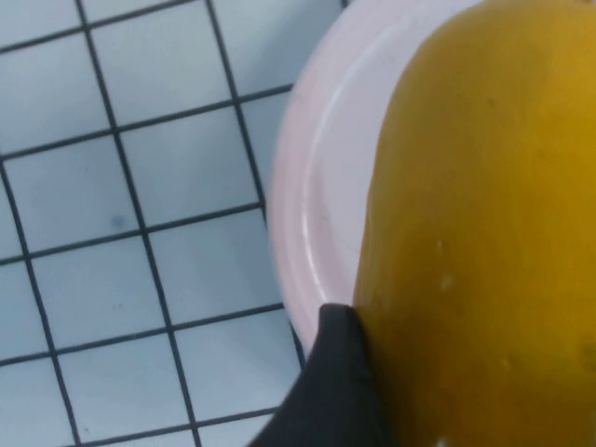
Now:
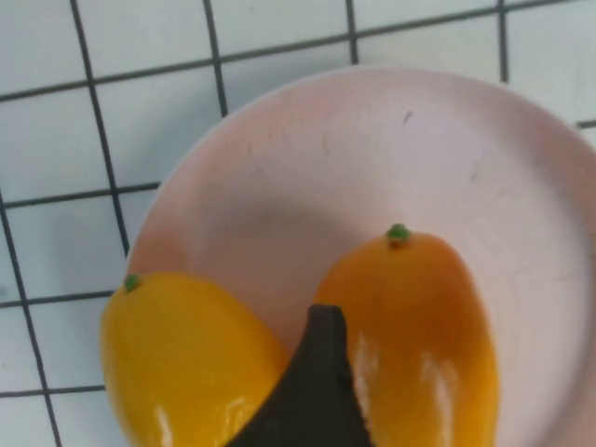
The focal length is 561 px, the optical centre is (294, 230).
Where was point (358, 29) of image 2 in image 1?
out of view
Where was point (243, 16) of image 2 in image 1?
out of view
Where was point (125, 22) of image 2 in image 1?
out of view
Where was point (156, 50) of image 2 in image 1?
out of view
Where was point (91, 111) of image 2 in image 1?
[212, 20]
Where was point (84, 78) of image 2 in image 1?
out of view
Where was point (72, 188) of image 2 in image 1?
[192, 102]
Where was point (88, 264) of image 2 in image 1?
[211, 180]
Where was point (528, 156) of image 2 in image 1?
out of view
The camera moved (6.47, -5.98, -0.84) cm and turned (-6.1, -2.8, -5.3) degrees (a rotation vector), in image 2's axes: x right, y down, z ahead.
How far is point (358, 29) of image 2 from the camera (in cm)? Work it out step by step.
Same point in image 1: out of view, so can't triangulate
Estimated depth ≈ 19.2 cm
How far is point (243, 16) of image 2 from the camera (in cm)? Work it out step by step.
Same point in image 1: out of view, so can't triangulate
Estimated depth ≈ 19.8 cm
